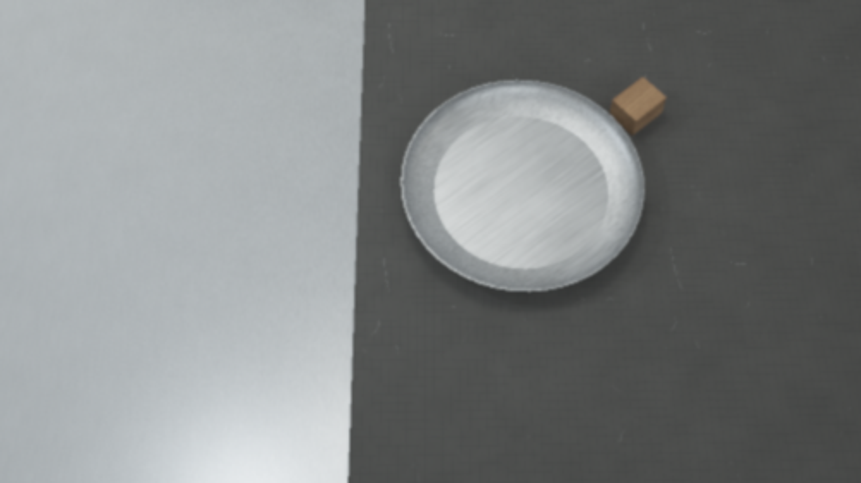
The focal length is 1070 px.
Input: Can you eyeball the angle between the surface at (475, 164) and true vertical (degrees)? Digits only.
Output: 90
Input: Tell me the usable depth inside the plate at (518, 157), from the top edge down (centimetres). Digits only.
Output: 2
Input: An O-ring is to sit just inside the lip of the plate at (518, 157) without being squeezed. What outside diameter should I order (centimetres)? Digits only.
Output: 25
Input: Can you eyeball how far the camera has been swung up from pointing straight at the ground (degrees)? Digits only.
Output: 27
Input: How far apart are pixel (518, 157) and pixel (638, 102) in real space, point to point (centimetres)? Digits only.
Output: 14
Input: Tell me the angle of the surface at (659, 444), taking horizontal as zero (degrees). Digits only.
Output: 0
